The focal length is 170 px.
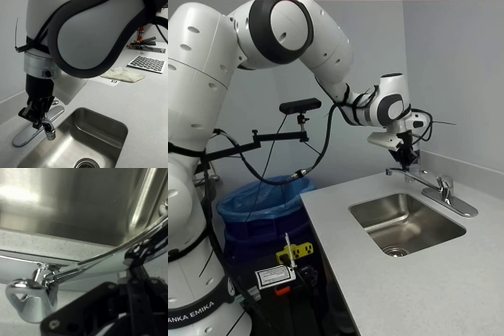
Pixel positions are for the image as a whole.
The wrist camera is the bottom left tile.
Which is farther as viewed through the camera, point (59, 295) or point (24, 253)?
point (59, 295)

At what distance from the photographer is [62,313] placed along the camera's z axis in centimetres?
9.5

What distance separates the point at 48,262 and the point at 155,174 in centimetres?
29.2

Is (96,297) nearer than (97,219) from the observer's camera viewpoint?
Yes

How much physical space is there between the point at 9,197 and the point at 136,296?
0.378m

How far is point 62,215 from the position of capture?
40.5 centimetres

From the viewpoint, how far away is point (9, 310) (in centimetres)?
34.9

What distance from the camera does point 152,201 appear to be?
1.211 ft

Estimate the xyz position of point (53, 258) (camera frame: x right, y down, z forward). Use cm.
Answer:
(-5.1, 1.1, 29.1)

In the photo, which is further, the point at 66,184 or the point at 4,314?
the point at 66,184

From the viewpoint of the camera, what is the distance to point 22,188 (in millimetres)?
390

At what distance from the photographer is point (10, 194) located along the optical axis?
1.280 ft

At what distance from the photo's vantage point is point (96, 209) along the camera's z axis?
0.412 meters

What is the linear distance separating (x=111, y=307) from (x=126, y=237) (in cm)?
30.3

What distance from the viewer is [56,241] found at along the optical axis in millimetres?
278

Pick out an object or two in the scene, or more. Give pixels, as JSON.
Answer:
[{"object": "spout", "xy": [103, 263]}]

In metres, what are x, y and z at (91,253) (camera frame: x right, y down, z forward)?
(0.014, 0.003, 0.290)

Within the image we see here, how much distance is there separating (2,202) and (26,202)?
0.156 ft
